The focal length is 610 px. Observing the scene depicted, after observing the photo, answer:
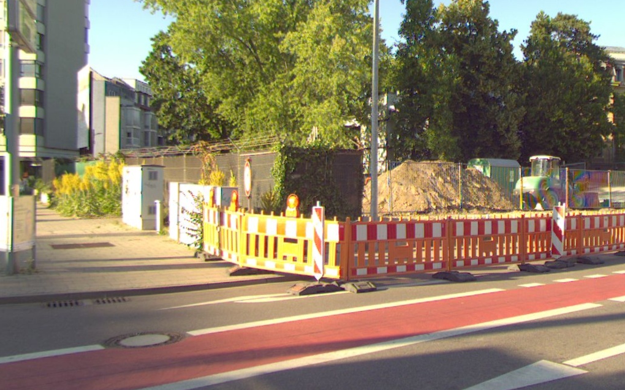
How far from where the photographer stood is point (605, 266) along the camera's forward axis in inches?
471

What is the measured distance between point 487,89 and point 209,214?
41337 millimetres

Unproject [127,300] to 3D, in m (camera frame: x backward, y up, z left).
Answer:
(-9.06, -1.42, 2.56)

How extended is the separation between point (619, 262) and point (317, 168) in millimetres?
7833

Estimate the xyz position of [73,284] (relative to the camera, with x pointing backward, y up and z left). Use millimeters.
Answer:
(-9796, -1293, 3536)

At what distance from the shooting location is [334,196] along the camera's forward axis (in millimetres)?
16487

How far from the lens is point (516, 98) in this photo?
164ft

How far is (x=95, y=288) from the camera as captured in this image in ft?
31.3

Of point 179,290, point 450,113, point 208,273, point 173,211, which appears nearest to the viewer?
point 179,290

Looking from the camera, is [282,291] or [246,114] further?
[246,114]

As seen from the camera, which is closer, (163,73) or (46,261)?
(46,261)

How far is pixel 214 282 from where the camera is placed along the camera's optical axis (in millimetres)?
10253

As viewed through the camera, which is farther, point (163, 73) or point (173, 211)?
point (163, 73)

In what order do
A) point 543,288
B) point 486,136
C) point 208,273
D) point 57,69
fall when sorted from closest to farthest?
1. point 543,288
2. point 208,273
3. point 486,136
4. point 57,69

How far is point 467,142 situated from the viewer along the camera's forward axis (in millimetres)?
49759

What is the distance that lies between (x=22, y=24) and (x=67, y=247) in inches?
227

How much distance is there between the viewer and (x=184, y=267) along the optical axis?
11.4 m

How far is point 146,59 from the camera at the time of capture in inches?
2068

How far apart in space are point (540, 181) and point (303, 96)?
17.5 metres

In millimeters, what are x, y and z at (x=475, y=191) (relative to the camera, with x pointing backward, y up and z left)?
(-25204, 148, -6940)

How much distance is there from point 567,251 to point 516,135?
37017 millimetres

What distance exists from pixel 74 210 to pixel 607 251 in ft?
62.0

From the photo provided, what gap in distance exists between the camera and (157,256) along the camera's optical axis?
12.8 meters
